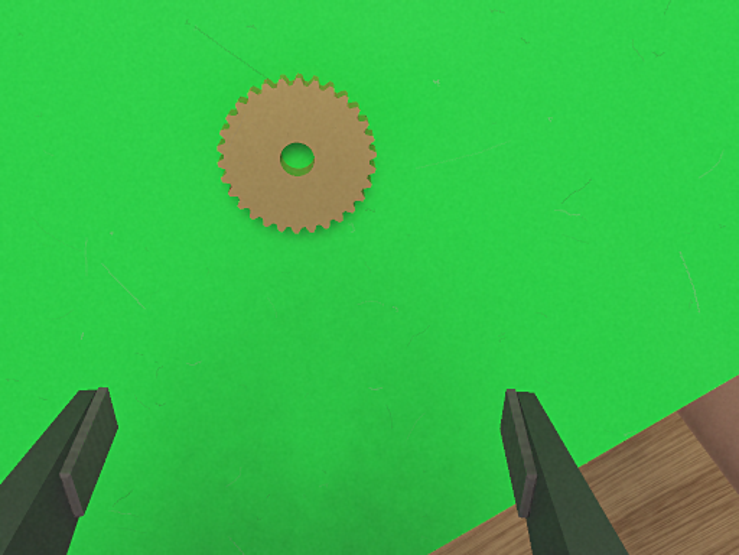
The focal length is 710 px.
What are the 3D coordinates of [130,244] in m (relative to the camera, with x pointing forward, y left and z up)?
(0.257, 0.086, 0.012)

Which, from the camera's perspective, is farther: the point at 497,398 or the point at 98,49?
the point at 497,398

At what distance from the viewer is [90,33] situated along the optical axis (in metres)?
0.226

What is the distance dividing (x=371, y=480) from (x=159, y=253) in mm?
134

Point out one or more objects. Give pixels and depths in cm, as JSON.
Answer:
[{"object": "gear", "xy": [309, 126], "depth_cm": 23.3}]

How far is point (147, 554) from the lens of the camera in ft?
1.052

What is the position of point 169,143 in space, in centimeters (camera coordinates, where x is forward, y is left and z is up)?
(24.2, 6.8, 4.5)

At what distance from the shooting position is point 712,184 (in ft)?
0.852

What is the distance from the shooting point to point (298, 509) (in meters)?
0.314

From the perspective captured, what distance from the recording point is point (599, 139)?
250 mm

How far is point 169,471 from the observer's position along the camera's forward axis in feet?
0.990

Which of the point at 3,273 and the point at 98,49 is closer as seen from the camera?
the point at 98,49

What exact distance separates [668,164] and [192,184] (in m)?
0.170

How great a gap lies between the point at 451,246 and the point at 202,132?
97 millimetres

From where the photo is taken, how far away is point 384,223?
259 mm

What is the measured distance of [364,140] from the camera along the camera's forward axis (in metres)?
0.236

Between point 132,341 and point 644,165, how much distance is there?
0.202 m

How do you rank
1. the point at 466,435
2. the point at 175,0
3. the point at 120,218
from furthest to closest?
the point at 466,435 > the point at 120,218 > the point at 175,0
